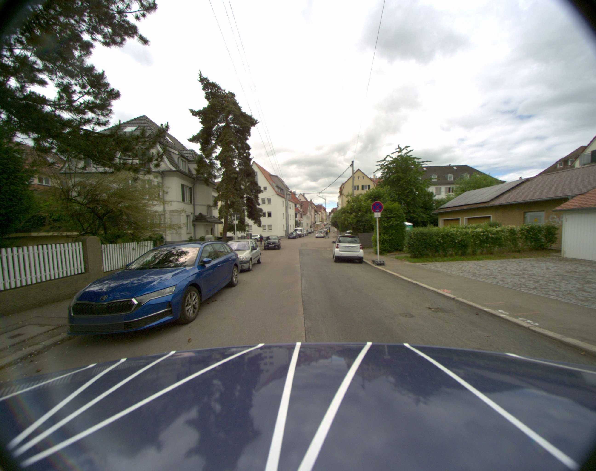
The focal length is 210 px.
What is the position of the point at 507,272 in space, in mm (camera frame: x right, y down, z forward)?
(7893, 1317, 7925)

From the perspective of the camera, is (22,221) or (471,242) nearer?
(22,221)

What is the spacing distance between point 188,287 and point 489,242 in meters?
14.5

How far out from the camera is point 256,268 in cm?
1087

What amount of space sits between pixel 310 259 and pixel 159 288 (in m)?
10.0

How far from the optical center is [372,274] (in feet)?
27.5

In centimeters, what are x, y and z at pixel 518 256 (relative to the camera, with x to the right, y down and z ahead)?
(1156, 97, 1101)

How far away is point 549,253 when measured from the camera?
11.0 meters

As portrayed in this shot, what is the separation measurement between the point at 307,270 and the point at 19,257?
8.34 m

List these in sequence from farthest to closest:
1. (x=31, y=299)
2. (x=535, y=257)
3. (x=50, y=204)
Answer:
(x=535, y=257) > (x=50, y=204) > (x=31, y=299)

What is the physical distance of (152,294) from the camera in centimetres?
333

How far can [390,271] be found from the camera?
29.6 feet

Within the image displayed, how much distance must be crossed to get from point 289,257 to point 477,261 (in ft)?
34.8

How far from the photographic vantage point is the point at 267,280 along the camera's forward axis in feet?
25.7

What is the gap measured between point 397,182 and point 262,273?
926 inches

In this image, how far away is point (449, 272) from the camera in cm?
814

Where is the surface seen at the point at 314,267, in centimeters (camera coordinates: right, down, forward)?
(73, 141, 1014)

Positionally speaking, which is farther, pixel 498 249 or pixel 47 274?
pixel 498 249

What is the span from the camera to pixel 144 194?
27.2 feet

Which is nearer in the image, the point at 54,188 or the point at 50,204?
the point at 50,204

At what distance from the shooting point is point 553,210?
10.4 metres

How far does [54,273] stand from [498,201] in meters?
23.0

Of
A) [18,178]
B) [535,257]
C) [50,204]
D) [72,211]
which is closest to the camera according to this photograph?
[18,178]
